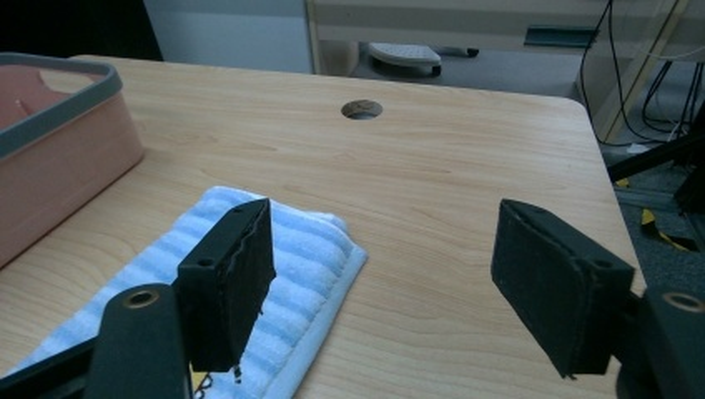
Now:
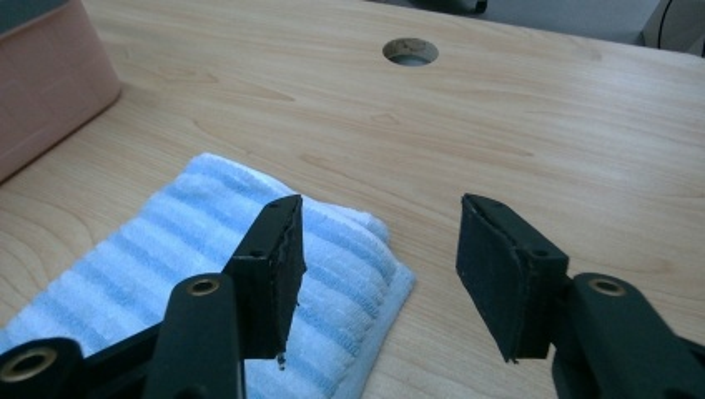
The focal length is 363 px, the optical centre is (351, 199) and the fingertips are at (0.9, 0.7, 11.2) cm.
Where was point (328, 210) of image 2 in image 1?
[303, 213]
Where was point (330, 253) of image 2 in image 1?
[306, 239]
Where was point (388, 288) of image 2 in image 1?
[346, 259]
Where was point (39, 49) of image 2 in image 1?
[95, 125]
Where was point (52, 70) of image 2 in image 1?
[101, 139]
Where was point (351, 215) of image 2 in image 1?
[320, 215]
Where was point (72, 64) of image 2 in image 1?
[114, 134]
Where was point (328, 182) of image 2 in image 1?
[304, 201]
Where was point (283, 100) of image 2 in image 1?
[268, 150]
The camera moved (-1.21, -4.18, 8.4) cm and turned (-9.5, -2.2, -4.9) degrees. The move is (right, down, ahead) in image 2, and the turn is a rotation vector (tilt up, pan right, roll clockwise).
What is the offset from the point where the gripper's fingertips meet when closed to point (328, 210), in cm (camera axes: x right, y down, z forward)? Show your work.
Match in image 1: (303, 213)
Lens distortion: small
Without the rotation = (303, 213) rotated by (9.5, 2.2, 4.9) degrees = (318, 149)
Parallax in y = 149 - 210 = -61 px
Pixels from centre = 149 - 199 = -50 px
Depth = (focal length * move down - pixels from centre * move ahead) / parallax = (363 * (-4.18) - (-50) * 8.4) / (-61) = (-1517.34 - (-420)) / (-61) = -1097.34 / (-61) = 18.0 cm
Right of the camera = (x - centre x) * depth / focal length = (328 - 351) * 18.0 / 363 = -1.1 cm
Down from the camera = (y - centre y) * depth / focal length = (210 - 199) * 18.0 / 363 = 0.5 cm
From the fingertips = (right, down, depth) - fingertips = (-1.1, 0.5, 18.0) - (0.9, 0.7, 11.2) = (-2.0, -0.2, 6.8) cm
If I closed now, would that point be between the fingertips? no
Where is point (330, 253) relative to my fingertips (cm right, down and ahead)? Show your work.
Match in image 1: (306, 239)
Lens distortion: small
Without the rotation = (306, 239) rotated by (9.5, 2.2, 4.9) degrees = (320, 175)
Parallax in y = 175 - 253 = -78 px
Pixels from centre = 175 - 199 = -24 px
Depth = (focal length * move down - pixels from centre * move ahead) / parallax = (363 * (-4.18) - (-24) * 8.4) / (-78) = (-1517.34 - (-201.6)) / (-78) = -1315.74 / (-78) = 16.9 cm
Right of the camera = (x - centre x) * depth / focal length = (330 - 351) * 16.9 / 363 = -1.0 cm
Down from the camera = (y - centre y) * depth / focal length = (253 - 199) * 16.9 / 363 = 2.5 cm
From the fingertips = (right, down, depth) - fingertips = (-1.0, 2.5, 16.9) - (0.9, 0.7, 11.2) = (-1.9, 1.8, 5.7) cm
If I closed now, would that point be between the fingertips? no
